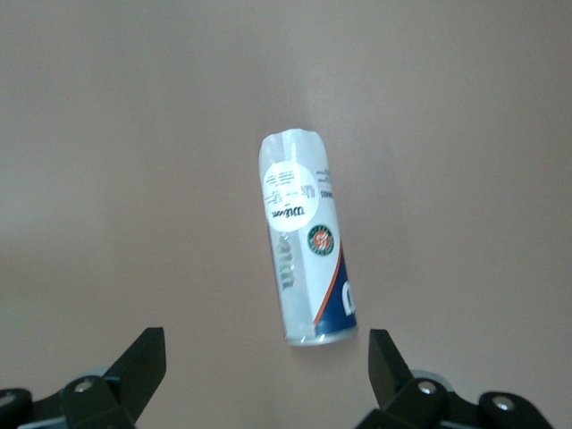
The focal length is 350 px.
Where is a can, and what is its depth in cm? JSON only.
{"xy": [315, 288], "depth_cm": 32.9}
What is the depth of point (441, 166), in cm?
39.2
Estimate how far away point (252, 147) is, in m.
0.432
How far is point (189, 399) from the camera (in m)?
0.411
